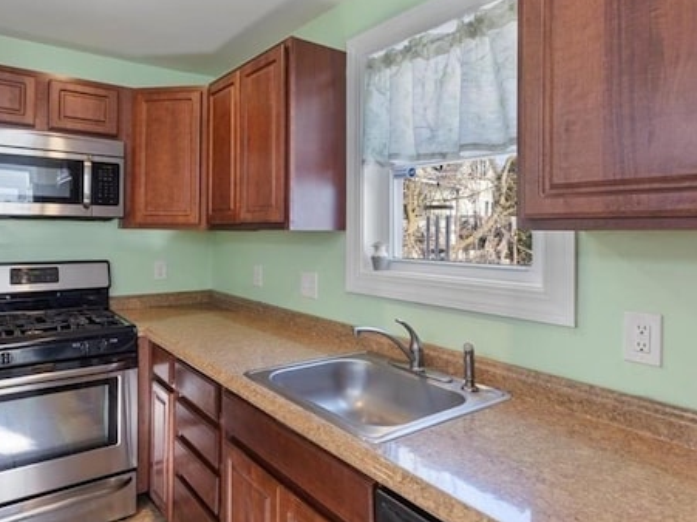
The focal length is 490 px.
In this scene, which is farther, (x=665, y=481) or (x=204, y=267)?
(x=204, y=267)

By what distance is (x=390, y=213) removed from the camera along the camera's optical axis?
2048 millimetres

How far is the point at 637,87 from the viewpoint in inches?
35.9

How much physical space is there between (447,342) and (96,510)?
1.76m

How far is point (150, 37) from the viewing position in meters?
2.50

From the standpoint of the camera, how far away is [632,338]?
1277mm

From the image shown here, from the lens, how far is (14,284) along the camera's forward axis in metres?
2.42

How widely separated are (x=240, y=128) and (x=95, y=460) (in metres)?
1.65

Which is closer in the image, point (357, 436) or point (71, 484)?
point (357, 436)

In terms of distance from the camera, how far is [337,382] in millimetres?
1777

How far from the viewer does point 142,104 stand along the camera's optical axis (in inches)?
99.6

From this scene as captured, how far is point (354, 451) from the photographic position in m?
1.09

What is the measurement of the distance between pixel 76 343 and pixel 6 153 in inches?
37.9

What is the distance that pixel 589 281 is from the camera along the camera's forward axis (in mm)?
1366

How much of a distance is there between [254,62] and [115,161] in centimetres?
97

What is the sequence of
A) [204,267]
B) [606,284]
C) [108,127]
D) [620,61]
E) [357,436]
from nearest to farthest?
1. [620,61]
2. [357,436]
3. [606,284]
4. [108,127]
5. [204,267]

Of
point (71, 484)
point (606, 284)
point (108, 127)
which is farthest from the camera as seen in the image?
point (108, 127)

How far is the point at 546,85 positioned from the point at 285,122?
112 cm

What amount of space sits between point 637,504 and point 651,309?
0.51 m

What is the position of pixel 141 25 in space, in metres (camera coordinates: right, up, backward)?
(-1.03, 1.16, -2.34)

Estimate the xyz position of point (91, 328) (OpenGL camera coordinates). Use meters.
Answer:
(-1.19, -0.31, -2.18)

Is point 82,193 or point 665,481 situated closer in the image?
point 665,481

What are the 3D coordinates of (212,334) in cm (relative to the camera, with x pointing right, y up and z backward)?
(-61, -33, -215)
